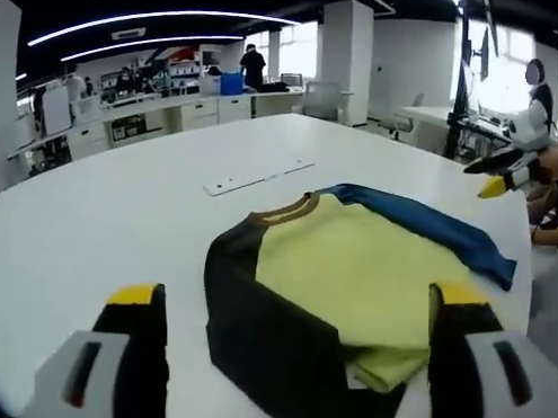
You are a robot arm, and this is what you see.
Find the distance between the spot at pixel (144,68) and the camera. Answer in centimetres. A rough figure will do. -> The spot at pixel (144,68) sits about 432 centimetres away.
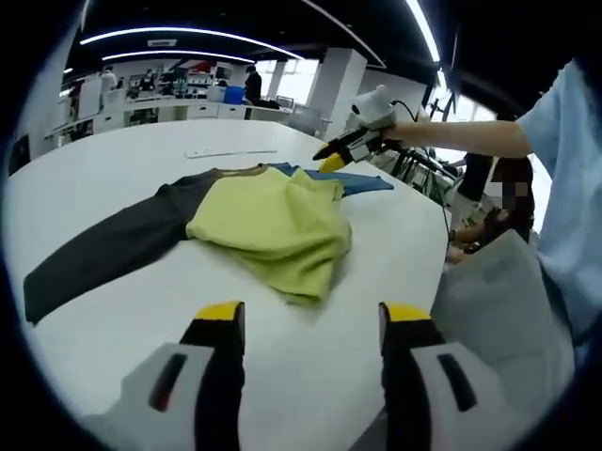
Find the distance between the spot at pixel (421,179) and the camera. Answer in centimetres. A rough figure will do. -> The spot at pixel (421,179) sits about 200 centimetres away.
